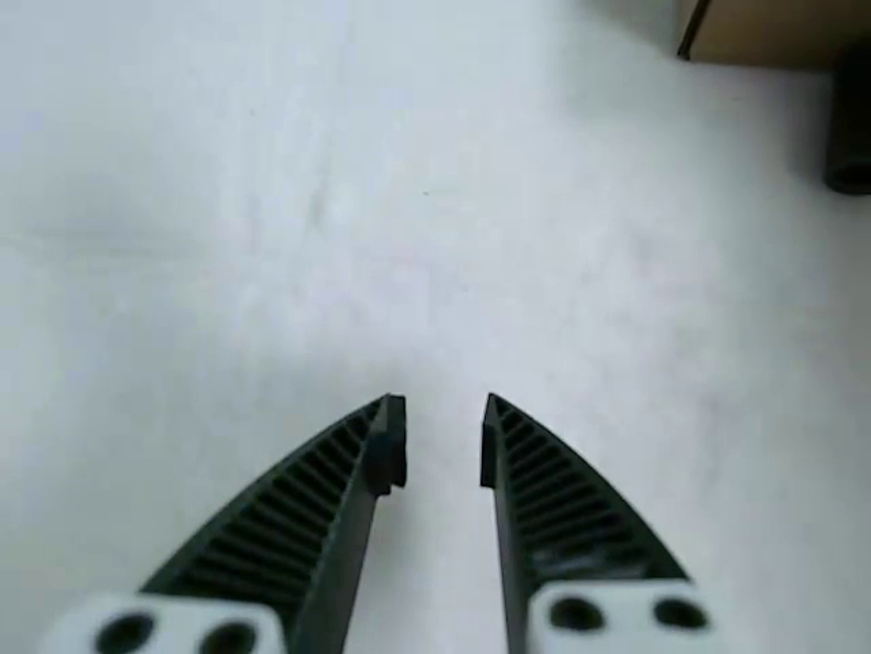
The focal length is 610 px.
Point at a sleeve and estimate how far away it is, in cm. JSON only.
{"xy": [849, 130], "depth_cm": 15.6}
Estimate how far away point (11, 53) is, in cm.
20.6
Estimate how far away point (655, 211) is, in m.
0.170
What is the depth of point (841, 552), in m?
0.142
